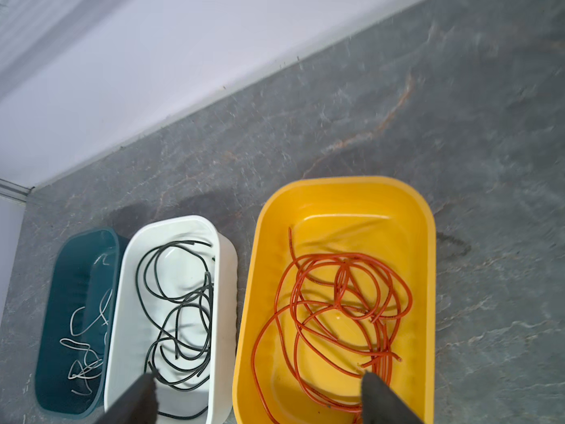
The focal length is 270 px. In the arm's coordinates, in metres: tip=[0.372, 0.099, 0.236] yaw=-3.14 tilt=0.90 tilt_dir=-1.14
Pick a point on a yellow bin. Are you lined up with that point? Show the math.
Yellow bin: pixel (354, 214)
Spot straight below the gripper: (352, 350)
Error right in the image ≈ 0.018 m
Error up in the image ≈ 0.133 m
Image right, in the arm's axes = (cos(yaw), sin(yaw)) = (cos(-3.14), sin(-3.14)) = (-1.000, -0.002)
Image up, in the arm's axes = (-sin(yaw), cos(yaw)) = (0.002, -1.000)
Move = error right × image right + error up × image up = 0.018 × (-1.000, -0.002) + 0.133 × (0.002, -1.000) = (-0.018, -0.133) m
Goal = tip + move = (0.372, 0.099) + (-0.018, -0.133) = (0.354, -0.034) m
Distance to move = √((-0.018)² + (-0.133)²) = 0.134 m
Lined up (within 0.02 m)? 0.134 ≥ 0.02, so no
